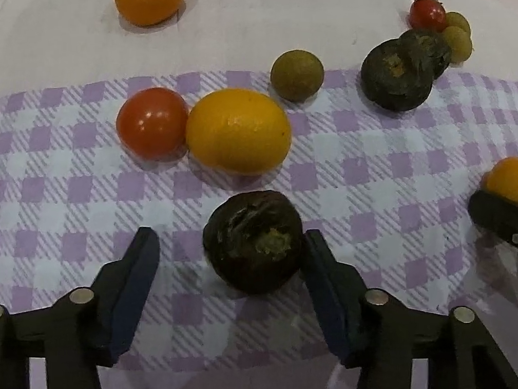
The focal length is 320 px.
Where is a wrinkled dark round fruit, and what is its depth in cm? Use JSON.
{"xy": [253, 234], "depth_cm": 9.4}
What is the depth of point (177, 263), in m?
0.12
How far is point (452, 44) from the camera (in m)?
0.15
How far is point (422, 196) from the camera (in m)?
0.13
